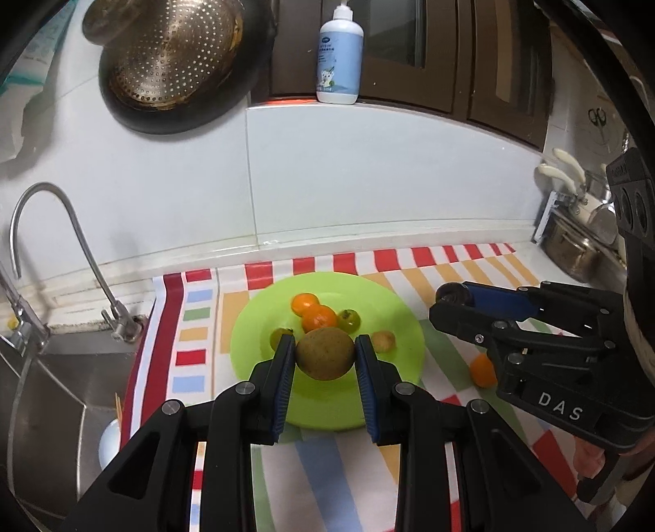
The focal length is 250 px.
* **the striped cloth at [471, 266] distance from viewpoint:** 17 inches
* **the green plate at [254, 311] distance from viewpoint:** 12 inches
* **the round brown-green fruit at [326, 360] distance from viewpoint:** 4 inches
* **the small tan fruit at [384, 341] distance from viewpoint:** 10 inches
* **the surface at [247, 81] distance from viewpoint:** 8 inches
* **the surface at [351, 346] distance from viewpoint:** 4 inches
